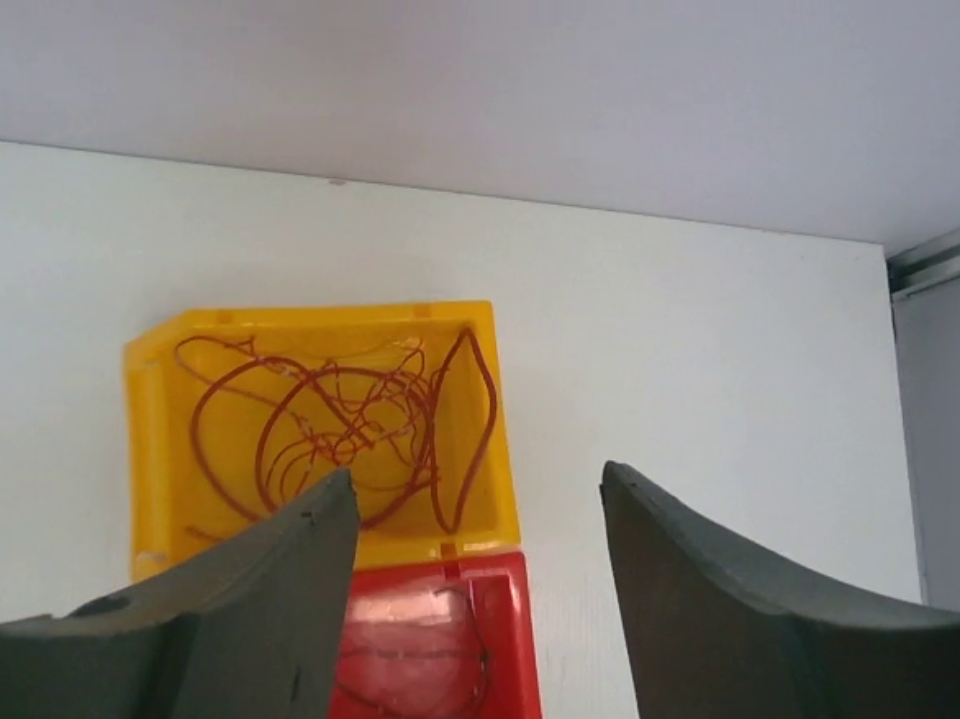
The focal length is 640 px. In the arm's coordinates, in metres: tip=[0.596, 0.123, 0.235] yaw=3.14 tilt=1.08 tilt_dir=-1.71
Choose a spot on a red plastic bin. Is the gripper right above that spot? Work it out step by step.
Red plastic bin: pixel (434, 703)
Where the gripper would land: (388, 502)
Gap right in the picture ≈ 0.028 m
Gap up in the picture ≈ -0.107 m
Picture right, in the arm's axes = (cos(yaw), sin(yaw)) = (cos(3.14), sin(3.14)) = (-1.000, 0.002)
Picture up, in the arm's axes = (-sin(yaw), cos(yaw)) = (-0.002, -1.000)
Move = gap right × picture right + gap up × picture up = 0.028 × (-1.000, 0.002) + (-0.107) × (-0.002, -1.000) = (-0.028, 0.107) m
Goal = tip + move = (0.596, 0.123) + (-0.028, 0.107) = (0.568, 0.230) m
Distance to move = √((-0.028)² + 0.107²) = 0.111 m
Lined up (within 0.02 m)? 0.111 ≥ 0.02, so no
